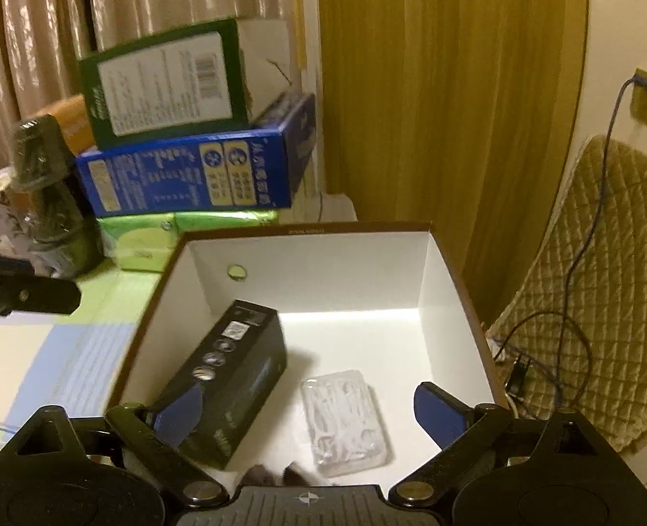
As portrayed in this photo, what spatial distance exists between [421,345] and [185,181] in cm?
31.5

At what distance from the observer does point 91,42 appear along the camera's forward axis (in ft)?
3.333

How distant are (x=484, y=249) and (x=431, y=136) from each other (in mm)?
291

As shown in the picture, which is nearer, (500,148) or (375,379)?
(375,379)

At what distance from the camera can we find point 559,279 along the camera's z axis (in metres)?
0.570

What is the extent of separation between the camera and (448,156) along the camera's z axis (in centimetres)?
60.2

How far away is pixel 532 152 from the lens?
1.972 feet

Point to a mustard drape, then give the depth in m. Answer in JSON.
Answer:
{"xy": [430, 109], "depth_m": 0.549}

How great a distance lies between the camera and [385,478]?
25.4 centimetres

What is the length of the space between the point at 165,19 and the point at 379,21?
1.018 metres

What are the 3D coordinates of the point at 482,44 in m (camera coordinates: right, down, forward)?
(0.261, -0.364, 0.480)

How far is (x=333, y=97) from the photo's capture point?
1.741ft

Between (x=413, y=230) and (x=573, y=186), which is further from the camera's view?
(x=573, y=186)

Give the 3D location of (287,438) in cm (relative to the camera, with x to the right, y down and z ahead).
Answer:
(-3.0, 15.0, 28.7)

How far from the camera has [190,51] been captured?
301mm

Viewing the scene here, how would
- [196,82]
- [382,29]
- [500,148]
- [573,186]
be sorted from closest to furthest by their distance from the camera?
[196,82] < [382,29] < [573,186] < [500,148]

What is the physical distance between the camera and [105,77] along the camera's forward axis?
313 millimetres

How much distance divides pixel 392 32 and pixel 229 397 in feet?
1.748
